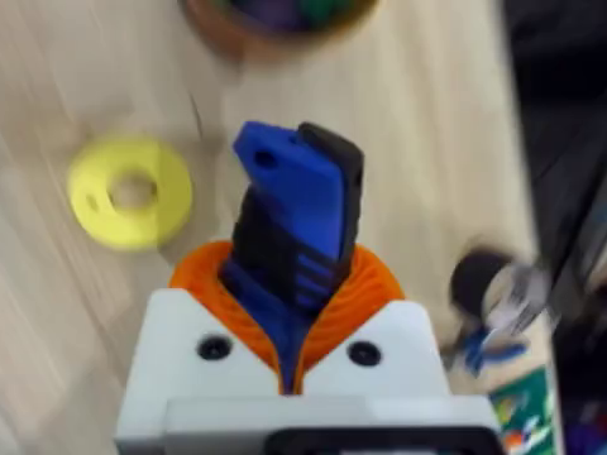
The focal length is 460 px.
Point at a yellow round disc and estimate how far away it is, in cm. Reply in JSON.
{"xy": [129, 228], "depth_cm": 35.7}
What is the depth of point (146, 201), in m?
0.359
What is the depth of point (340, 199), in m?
0.147
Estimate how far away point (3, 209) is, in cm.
33.7
